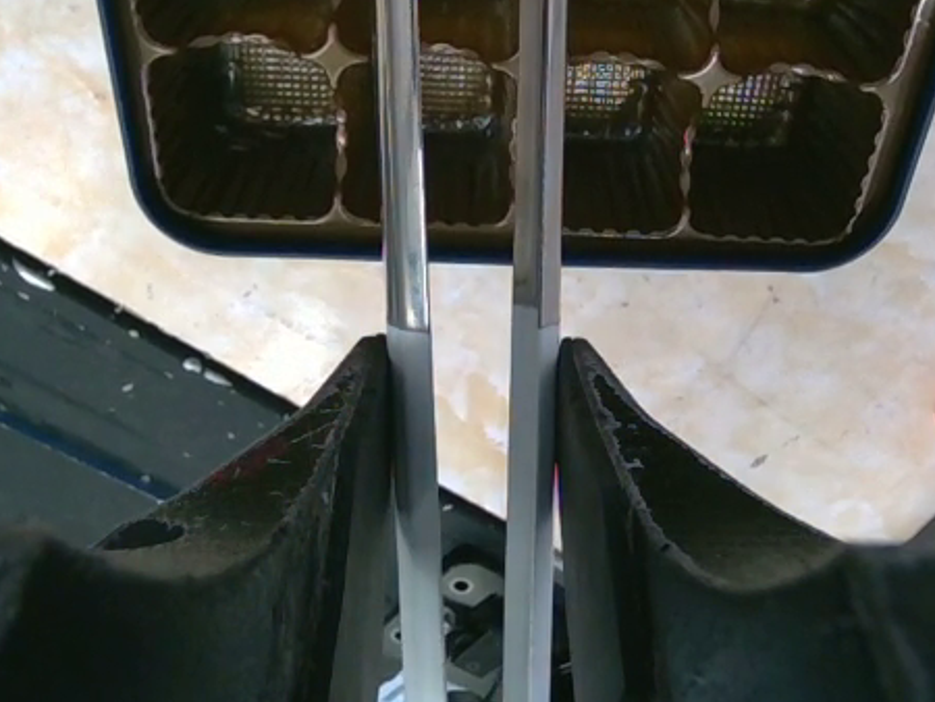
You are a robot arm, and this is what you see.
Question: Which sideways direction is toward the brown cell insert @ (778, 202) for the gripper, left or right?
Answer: Right

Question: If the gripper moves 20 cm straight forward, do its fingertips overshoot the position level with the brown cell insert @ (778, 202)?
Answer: Yes

